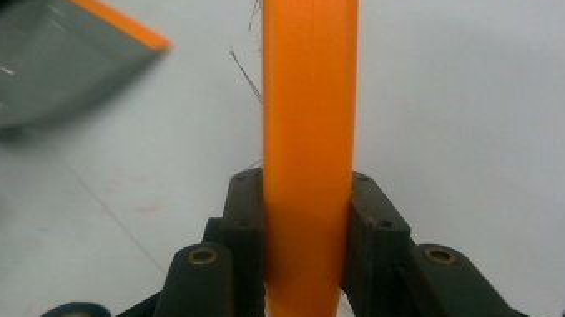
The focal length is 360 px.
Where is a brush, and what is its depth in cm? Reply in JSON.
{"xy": [309, 105], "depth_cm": 8.3}
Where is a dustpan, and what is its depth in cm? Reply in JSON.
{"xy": [40, 58], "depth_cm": 33.7}
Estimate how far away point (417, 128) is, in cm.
20.1
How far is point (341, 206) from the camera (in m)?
0.09
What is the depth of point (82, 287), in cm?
22.7
